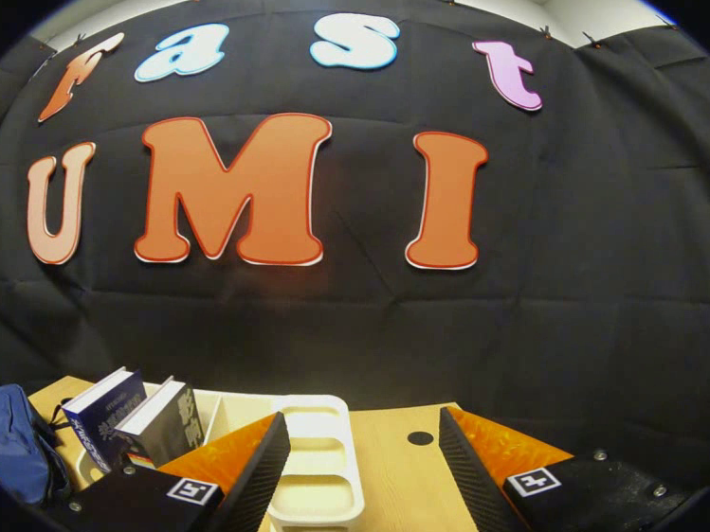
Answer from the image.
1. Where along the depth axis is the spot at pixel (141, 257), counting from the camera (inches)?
approx. 18.1 in
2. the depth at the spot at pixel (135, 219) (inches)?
approx. 17.7 in
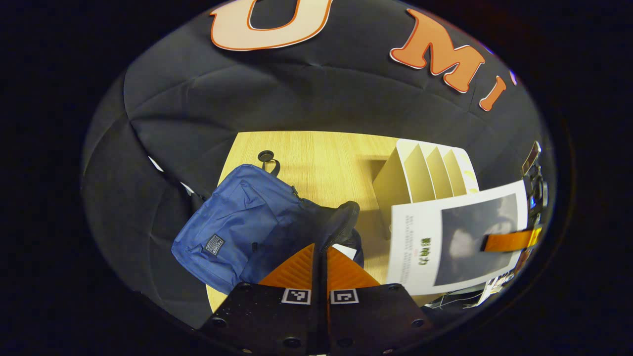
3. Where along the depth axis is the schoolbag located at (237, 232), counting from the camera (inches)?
approx. 10.6 in
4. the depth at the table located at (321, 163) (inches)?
approx. 21.0 in
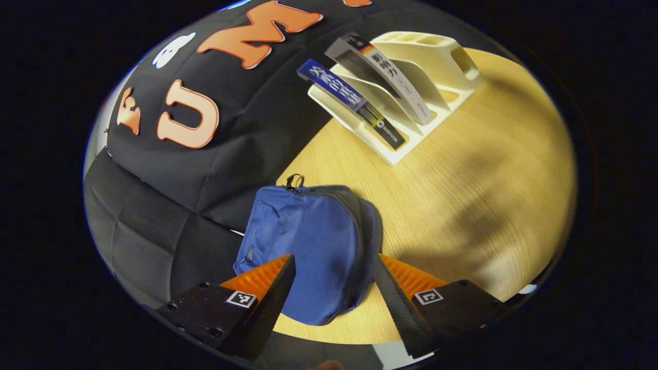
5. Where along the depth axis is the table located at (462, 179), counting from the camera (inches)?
approx. 7.3 in
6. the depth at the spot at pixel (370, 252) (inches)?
approx. 8.3 in
